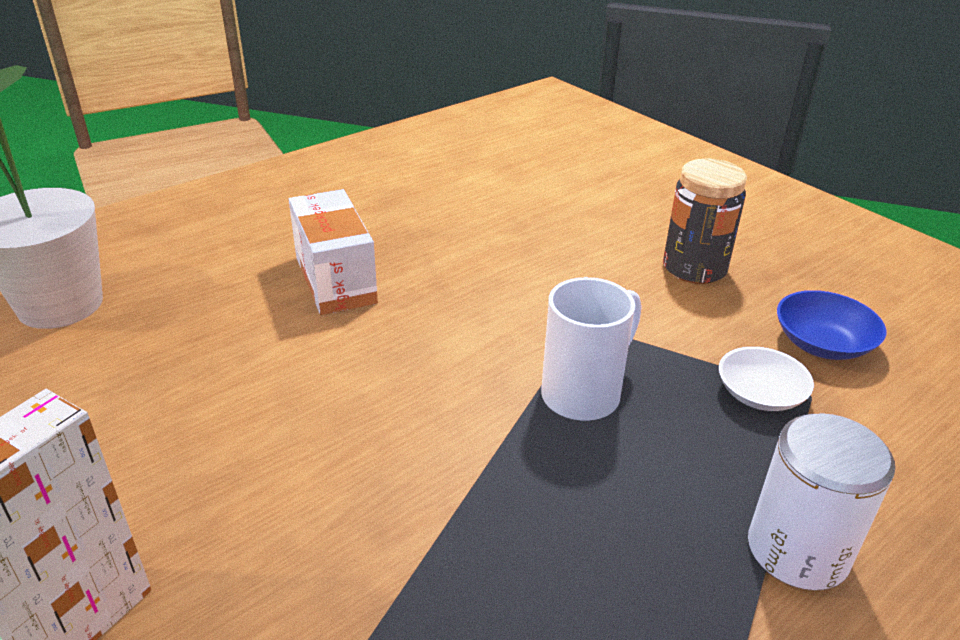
The can seen at (x=819, y=500) sits 53.6cm from the camera.
The bowl seen at (x=765, y=378) sits 77.2cm from the camera.
The jar seen at (x=704, y=220) sits 85.7cm from the camera.
The spot at (x=955, y=45) sits 244.4cm from the camera.
The spot at (x=195, y=197) sits 104.8cm from the camera.
